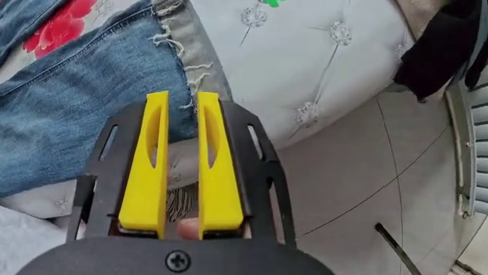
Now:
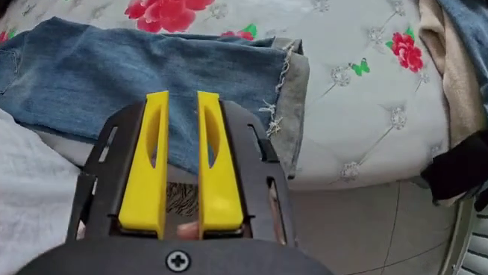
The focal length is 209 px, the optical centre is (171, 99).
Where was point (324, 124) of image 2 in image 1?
[256, 75]
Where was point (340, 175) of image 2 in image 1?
[298, 124]
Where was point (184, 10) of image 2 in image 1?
[72, 21]
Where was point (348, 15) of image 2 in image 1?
out of view
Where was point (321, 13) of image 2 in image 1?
out of view
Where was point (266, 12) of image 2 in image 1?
out of view
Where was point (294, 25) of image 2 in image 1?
out of view
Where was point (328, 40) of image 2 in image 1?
out of view
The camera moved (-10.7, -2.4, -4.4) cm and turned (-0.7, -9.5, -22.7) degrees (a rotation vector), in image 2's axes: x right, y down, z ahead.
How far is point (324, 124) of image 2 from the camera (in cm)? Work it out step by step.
Same point in image 1: (256, 75)
Lens distortion: too large to triangulate
Estimated depth ≈ 35.0 cm
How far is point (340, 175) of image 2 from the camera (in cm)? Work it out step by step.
Same point in image 1: (298, 124)
Lens distortion: too large to triangulate
Estimated depth ≈ 32.6 cm
